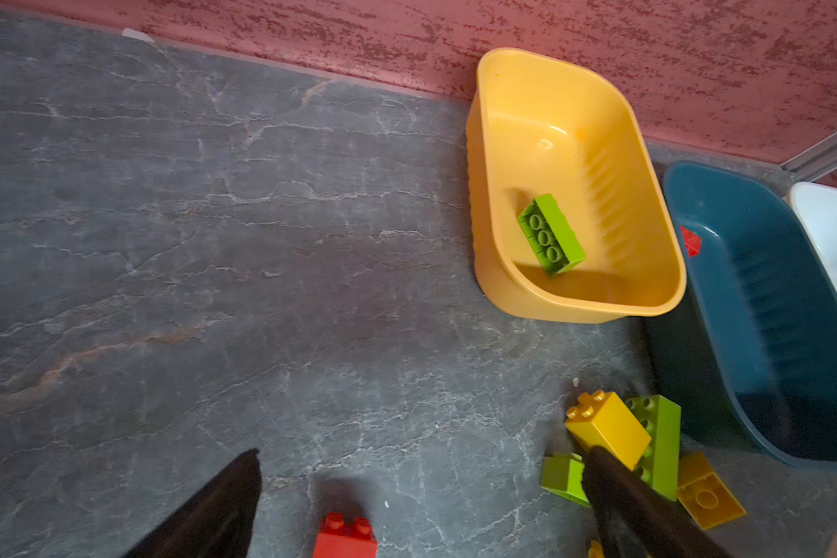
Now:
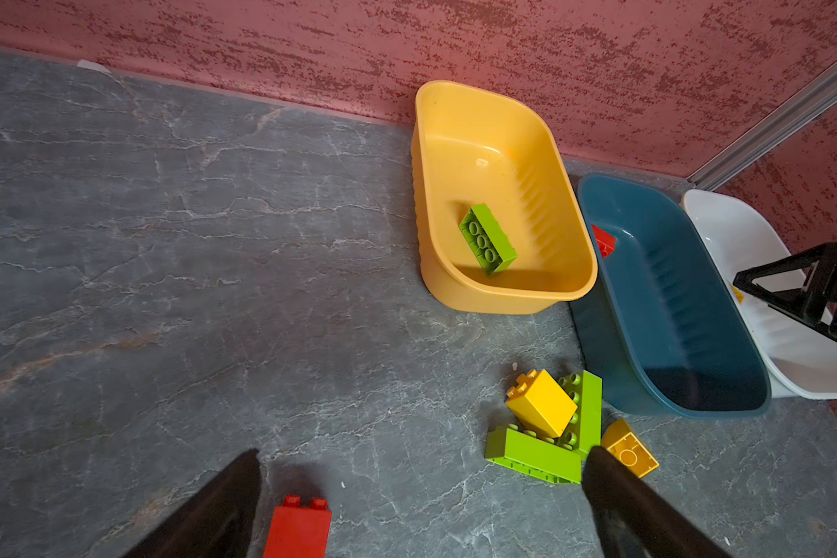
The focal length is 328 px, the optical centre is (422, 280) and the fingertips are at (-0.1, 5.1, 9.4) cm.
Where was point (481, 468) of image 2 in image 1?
[535, 496]
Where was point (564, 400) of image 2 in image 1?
[636, 429]
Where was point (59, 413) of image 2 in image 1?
[105, 408]
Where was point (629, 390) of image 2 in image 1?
[711, 419]
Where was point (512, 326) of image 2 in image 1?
[574, 336]
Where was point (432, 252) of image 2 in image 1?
[491, 249]
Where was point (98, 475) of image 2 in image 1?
[141, 476]
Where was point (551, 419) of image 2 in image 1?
[620, 450]
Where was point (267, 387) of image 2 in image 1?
[309, 392]
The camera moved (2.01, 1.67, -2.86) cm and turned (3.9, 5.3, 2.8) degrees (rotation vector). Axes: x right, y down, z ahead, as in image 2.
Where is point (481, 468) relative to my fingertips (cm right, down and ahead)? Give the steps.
Same point in image 1: (535, 496)
Lens distortion: small
Without the rotation = (535, 496) rotated by (-3.9, -5.3, -2.8) degrees = (518, 517)
Disparity in y = 517 − 468 = 49 px
Pixels from centre = 517 − 280 = 237 px
Depth = (focal length × move down − pixels from centre × move ahead) ÷ disparity = (328 × 1.67 − 237 × (-2.86)) ÷ 49 = (547.76 − (-677.82)) ÷ 49 = 1225.58 ÷ 49 = 25.0 cm
Right of the camera ≈ 4.5 cm
Down from the camera ≈ 13.4 cm
Offset = (right, down, depth) − fingertips = (4.5, 13.4, 25.0) − (-0.1, 5.1, 9.4) = (4.6, 8.3, 15.6) cm
Between the fingers? no
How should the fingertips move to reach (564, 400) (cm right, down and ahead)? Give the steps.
Same point in image 1: (636, 429)
Lens distortion: small
Without the rotation = (636, 429) rotated by (-3.9, -5.3, -2.8) degrees = (608, 438)
Disparity in x = 608 − 564 = 44 px
Pixels from centre = 608 − 422 = 186 px
Depth = (focal length × move right − pixels from centre × move ahead) ÷ disparity = (328 × 2.01 − 186 × (-2.86)) ÷ 44 = (659.28 − (-531.96)) ÷ 44 = 1191.24 ÷ 44 = 27.1 cm
Right of the camera ≈ 11.7 cm
Down from the camera ≈ 9.2 cm
Offset = (right, down, depth) − fingertips = (11.7, 9.2, 27.1) − (-0.1, 5.1, 9.4) = (11.8, 4.1, 17.7) cm
Between the fingers? no
